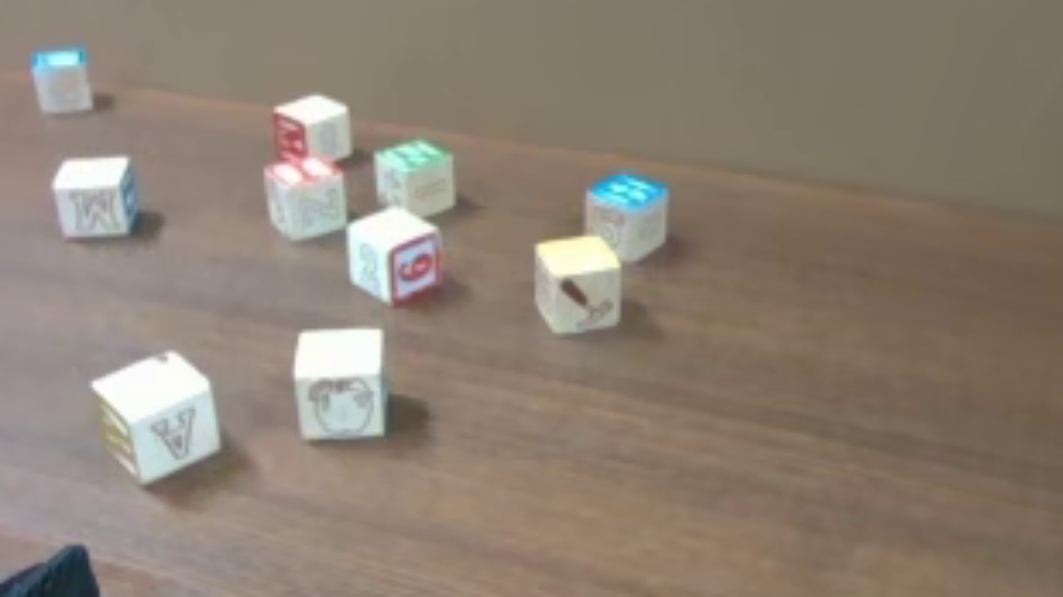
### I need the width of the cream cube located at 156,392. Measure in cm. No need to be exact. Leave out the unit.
4

